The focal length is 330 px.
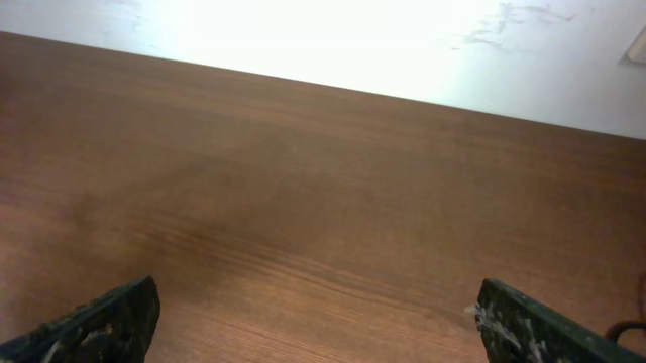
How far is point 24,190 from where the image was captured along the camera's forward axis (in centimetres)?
48.5

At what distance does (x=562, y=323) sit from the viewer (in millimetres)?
67

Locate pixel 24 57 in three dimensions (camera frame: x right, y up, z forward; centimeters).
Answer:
(-66.7, 27.5, 73.3)

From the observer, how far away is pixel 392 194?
49.0cm

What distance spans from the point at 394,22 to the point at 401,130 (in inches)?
7.20

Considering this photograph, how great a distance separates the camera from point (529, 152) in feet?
1.825

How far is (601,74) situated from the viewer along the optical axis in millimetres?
526

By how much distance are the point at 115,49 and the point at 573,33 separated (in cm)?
90.8

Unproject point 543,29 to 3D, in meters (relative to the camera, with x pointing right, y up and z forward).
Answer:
(0.345, 0.233, 0.502)

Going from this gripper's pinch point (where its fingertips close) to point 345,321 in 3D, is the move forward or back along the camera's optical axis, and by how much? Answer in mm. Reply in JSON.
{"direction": "forward", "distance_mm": 274}

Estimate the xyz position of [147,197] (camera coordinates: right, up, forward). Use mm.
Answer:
(-254, -25, 480)

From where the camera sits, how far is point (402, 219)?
0.461m

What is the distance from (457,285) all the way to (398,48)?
409mm

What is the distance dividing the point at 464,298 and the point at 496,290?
344 millimetres

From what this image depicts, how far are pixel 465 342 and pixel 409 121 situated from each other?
14.92 inches

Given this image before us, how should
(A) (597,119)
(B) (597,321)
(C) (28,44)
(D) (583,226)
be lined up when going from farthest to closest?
(C) (28,44) → (A) (597,119) → (D) (583,226) → (B) (597,321)

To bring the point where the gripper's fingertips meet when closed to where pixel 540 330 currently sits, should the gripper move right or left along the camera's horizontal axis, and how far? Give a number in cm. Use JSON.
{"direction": "right", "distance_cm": 4.7}

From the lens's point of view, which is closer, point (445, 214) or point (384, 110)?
point (445, 214)

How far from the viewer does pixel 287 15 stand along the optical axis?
1.950 ft

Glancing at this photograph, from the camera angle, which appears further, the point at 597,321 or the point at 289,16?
the point at 289,16

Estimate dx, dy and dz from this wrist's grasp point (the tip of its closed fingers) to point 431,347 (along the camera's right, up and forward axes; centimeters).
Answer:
(12.0, -14.6, 25.7)

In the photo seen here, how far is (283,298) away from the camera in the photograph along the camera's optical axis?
15.12 inches

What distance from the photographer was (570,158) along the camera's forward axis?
0.549m

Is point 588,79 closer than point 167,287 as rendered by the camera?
No

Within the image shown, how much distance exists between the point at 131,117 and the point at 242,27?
0.270 metres

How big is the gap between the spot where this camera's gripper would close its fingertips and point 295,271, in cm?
32.3

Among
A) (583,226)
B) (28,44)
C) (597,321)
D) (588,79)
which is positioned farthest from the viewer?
(28,44)
